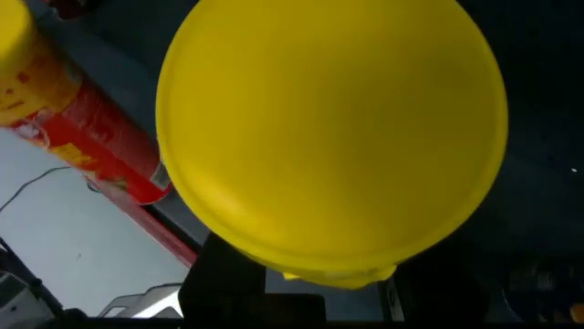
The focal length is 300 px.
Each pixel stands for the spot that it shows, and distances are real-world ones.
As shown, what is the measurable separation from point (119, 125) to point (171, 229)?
13.4cm

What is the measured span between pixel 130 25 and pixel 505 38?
49.9cm

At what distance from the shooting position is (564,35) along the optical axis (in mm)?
239

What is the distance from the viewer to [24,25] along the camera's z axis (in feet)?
0.544

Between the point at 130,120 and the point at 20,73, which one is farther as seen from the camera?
the point at 130,120

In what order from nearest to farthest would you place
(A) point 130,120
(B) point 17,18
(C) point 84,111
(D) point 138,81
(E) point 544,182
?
(B) point 17,18 < (C) point 84,111 < (A) point 130,120 < (E) point 544,182 < (D) point 138,81

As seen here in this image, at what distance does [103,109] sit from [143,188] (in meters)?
0.104

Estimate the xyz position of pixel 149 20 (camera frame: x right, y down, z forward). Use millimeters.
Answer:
(-224, -234, 478)

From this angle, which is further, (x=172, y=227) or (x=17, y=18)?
(x=172, y=227)

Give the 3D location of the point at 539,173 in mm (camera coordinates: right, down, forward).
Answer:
(270, 5, 332)

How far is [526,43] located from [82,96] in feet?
1.154

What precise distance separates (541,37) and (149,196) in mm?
390

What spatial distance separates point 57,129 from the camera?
205 mm

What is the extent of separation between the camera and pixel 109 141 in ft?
0.792

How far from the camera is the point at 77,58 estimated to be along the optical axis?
18.14 inches

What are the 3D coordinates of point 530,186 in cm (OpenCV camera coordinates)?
(25.7, 1.9, 32.7)

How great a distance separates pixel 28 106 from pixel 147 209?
18.3 centimetres

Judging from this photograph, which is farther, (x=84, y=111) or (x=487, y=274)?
(x=487, y=274)

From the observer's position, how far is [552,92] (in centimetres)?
27.7

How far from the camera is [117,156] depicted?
0.256 metres

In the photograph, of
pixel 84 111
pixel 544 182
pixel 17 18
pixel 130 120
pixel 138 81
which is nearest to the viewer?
pixel 17 18

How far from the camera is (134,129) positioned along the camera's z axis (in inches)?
10.69

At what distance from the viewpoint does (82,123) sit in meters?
0.215
